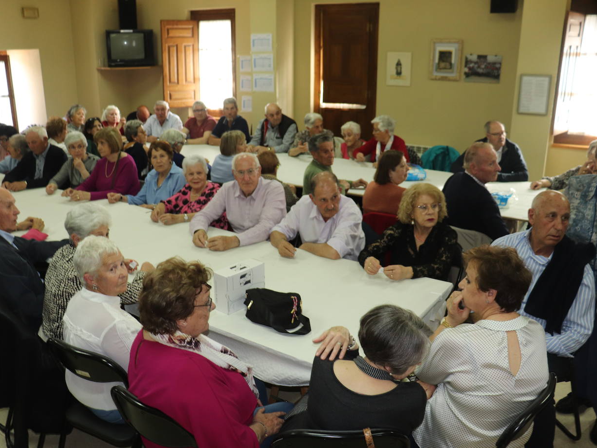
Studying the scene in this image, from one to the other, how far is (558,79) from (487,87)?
1.08 metres

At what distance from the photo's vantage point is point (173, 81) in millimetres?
9928

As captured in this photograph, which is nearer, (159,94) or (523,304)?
(523,304)

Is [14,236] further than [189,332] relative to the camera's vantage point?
Yes

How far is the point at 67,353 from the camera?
2132mm

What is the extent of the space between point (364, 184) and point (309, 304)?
8.79 feet

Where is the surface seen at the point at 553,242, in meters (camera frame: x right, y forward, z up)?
(1.22, 2.66, -0.09)

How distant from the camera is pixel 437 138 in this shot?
7.80 metres

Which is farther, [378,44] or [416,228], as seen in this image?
[378,44]

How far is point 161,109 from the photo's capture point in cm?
829

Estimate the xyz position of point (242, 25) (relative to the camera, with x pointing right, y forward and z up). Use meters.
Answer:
(-0.94, 9.27, 3.34)

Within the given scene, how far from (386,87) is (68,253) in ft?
20.4

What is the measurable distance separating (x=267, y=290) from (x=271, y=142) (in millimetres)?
5031

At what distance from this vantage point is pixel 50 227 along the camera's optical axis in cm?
389

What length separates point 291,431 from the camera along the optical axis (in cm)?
174

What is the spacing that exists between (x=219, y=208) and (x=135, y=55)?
7.05m

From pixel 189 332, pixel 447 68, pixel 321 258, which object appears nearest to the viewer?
pixel 189 332

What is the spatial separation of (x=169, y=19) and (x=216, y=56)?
3.51 feet

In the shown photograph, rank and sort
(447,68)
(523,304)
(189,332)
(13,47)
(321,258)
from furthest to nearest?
(13,47) > (447,68) > (321,258) > (523,304) > (189,332)

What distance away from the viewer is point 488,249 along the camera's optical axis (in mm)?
2169

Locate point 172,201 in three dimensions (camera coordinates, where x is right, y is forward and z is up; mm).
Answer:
(-956, 4170, 172)

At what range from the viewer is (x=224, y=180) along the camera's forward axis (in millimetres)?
5308

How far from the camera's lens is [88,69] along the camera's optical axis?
32.9 ft
